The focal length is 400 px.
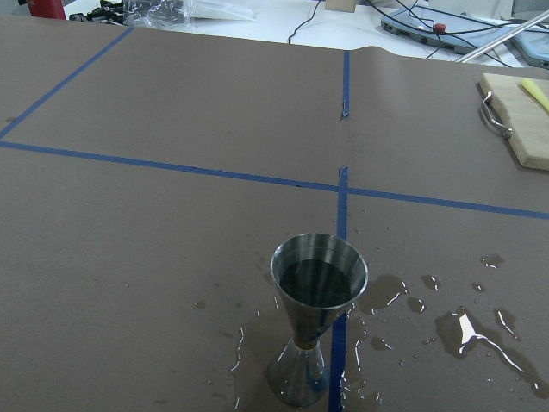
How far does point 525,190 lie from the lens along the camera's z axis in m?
0.443

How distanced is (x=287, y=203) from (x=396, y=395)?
0.660 ft

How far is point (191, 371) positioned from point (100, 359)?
0.210 ft

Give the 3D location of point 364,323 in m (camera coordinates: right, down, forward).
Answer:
(0.069, 0.090, 0.307)

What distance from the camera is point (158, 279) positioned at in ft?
1.074

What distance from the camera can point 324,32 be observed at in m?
1.092

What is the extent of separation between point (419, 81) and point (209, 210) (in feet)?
1.426

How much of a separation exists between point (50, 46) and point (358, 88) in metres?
0.511

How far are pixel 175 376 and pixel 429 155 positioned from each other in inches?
14.82

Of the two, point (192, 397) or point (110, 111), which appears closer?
point (192, 397)

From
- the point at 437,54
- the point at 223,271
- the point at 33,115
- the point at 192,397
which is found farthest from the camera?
the point at 437,54

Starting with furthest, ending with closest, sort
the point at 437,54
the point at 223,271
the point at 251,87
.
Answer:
the point at 437,54 → the point at 251,87 → the point at 223,271

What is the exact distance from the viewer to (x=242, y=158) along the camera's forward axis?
0.460 m

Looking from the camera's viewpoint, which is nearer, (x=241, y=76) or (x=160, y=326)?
(x=160, y=326)

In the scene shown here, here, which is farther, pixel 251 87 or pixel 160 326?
pixel 251 87

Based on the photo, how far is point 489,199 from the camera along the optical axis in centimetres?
42.7

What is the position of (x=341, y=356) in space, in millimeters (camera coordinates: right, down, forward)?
(48, 108, 286)

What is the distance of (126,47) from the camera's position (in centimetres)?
67.7

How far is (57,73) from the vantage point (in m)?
0.593

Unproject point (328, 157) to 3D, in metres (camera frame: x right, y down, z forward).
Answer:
(0.064, -0.057, 0.470)

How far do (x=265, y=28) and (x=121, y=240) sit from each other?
2.961 feet

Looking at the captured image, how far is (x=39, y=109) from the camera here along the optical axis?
1.695 ft

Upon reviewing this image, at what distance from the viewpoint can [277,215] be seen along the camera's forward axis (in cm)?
39.3
